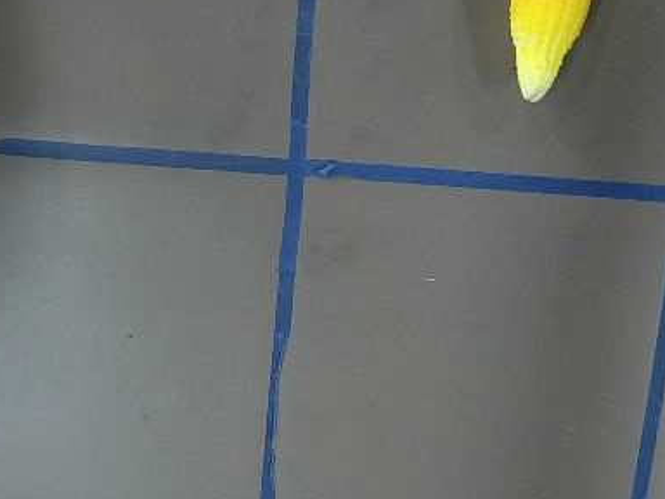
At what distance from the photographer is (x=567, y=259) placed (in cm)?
49.9

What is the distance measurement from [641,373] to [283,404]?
22.5 centimetres

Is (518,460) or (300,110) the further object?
(518,460)

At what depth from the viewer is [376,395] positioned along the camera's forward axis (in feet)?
1.643

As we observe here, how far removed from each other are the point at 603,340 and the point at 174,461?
0.278 m

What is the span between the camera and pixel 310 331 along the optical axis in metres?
0.492

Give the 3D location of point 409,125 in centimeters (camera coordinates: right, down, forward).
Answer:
(4.5, -7.3, 48.1)

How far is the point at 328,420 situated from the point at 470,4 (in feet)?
0.860

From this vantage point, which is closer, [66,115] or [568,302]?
[66,115]

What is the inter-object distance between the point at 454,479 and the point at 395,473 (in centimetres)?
3.8

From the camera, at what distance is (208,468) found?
0.498 meters

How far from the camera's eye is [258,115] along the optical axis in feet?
1.554

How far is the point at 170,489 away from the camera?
49.8 centimetres

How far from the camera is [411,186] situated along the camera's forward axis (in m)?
0.486

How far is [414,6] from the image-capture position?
473mm

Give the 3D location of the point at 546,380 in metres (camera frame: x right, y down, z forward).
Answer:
(0.133, 0.082, 0.508)

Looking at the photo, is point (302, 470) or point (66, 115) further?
point (302, 470)

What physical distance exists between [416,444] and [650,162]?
0.222 m

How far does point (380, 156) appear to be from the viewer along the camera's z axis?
1.582 feet

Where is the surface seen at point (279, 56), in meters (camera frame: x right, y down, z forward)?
(-0.031, -0.112, 0.471)

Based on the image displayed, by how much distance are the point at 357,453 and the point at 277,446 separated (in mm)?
51
